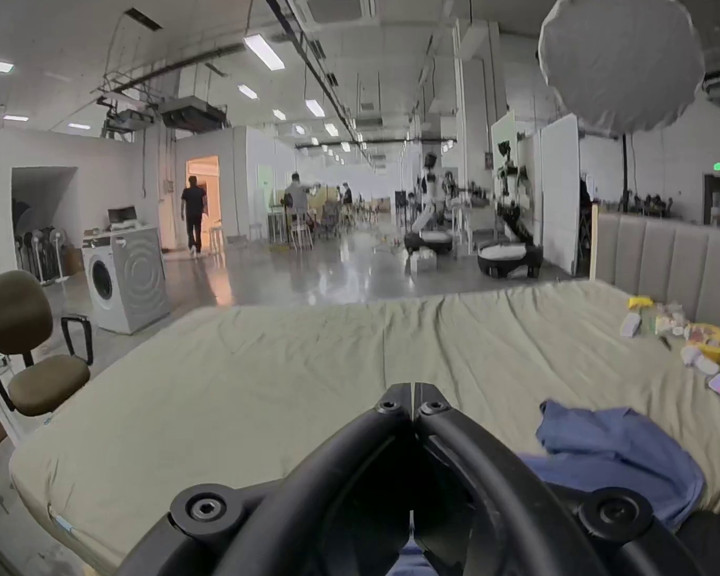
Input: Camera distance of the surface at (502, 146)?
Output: Relative to the camera, the surface at (502, 146) sits at a depth of 2.66m.
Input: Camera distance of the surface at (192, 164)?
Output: Relative to the camera, the surface at (192, 164) sits at a depth of 6.71m.
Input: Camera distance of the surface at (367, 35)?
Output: Relative to the camera, the surface at (367, 35) sits at a depth of 5.43m.
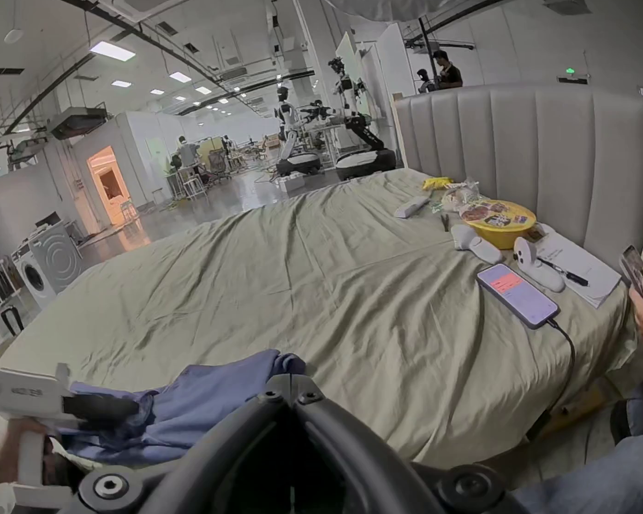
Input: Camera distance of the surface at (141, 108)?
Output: Relative to the camera, the surface at (141, 108) sits at a depth of 5.72m.
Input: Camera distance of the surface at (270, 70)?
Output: Relative to the camera, the surface at (270, 70) sits at a depth of 6.47m.
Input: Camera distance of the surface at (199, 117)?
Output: Relative to the camera, the surface at (199, 117) sits at a depth of 6.43m.
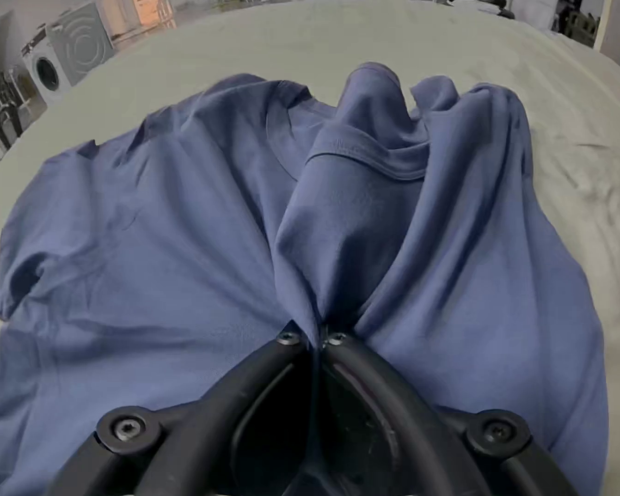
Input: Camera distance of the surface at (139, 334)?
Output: Relative to the camera, the surface at (139, 334) sits at a depth of 0.12m.
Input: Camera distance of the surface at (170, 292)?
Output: Relative to the camera, the surface at (170, 292) sits at a depth of 0.13m.
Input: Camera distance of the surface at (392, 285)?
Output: Relative to the camera, the surface at (392, 285) sits at a depth of 0.10m.
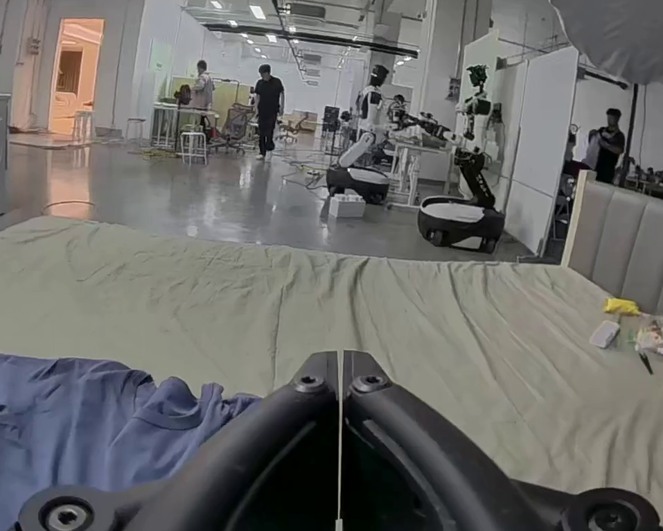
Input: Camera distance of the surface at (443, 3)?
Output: Relative to the camera, the surface at (443, 3) sits at a depth of 5.18m.
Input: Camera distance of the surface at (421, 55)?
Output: Relative to the camera, the surface at (421, 55) sits at a depth of 5.73m.
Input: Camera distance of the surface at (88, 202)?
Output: Relative to the camera, the surface at (88, 202) sits at a depth of 3.01m.
